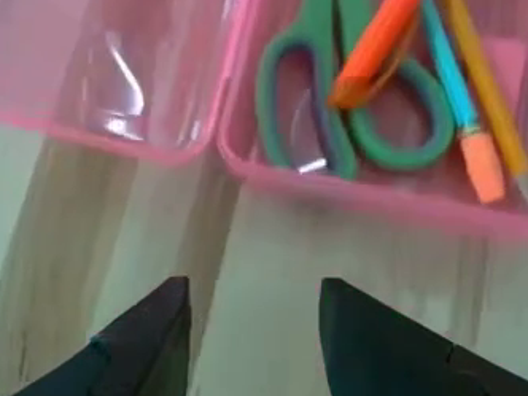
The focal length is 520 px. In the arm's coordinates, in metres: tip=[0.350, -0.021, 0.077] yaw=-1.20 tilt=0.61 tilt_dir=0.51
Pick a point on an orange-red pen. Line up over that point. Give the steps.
Orange-red pen: at (388, 19)
Where the gripper would land: (268, 323)
Offset right in the image ≈ 0.049 m
Offset up in the image ≈ 0.110 m
Image right, in the arm's axes = (cos(yaw), sin(yaw)) = (cos(-1.20), sin(-1.20)) = (0.362, -0.932)
Image up, in the arm's axes = (-sin(yaw), cos(yaw)) = (0.932, 0.362)
Move = offset right × image right + offset up × image up = 0.049 × (0.362, -0.932) + 0.110 × (0.932, 0.362) = (0.120, -0.006) m
Target = tip + move = (0.350, -0.021) + (0.120, -0.006) = (0.470, -0.027) m
Distance to move = √(0.120² + (-0.006)²) = 0.120 m
Lined up before moving (within 0.02 m)? 0.120 ≥ 0.02, so no
